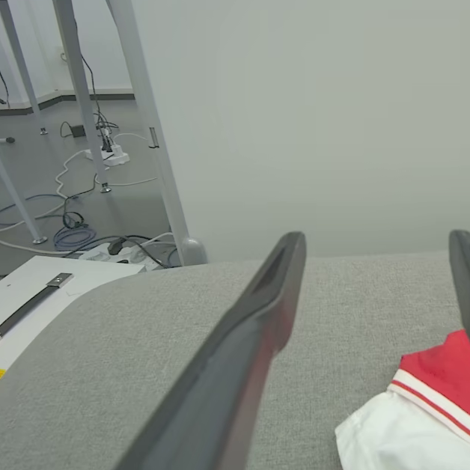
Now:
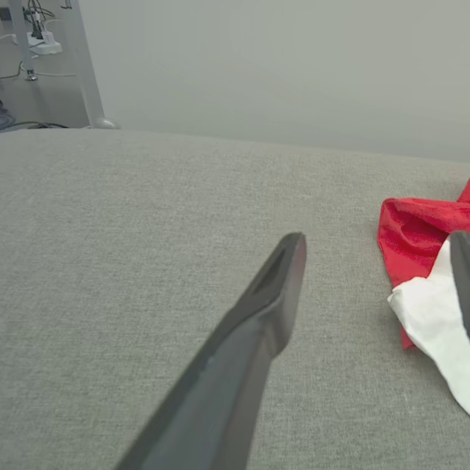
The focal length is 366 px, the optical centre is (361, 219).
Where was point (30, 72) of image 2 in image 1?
[104, 185]
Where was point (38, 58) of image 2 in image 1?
[109, 169]
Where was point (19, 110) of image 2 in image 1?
[98, 224]
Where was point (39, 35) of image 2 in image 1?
[108, 149]
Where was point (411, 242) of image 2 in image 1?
out of view
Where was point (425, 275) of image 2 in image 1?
out of view
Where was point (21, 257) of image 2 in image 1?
hidden
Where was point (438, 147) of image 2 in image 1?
out of view
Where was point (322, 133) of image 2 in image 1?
[393, 226]
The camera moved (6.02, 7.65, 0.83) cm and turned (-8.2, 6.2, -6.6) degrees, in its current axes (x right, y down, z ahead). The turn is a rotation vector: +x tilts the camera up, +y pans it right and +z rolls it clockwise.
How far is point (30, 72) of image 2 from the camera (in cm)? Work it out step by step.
Same point in image 1: (104, 185)
Lens distortion: too large to triangulate
Depth ≈ 127.0 cm
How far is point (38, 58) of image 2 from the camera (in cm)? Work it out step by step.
Same point in image 1: (109, 169)
Lens distortion: too large to triangulate
Depth ≈ 142.0 cm
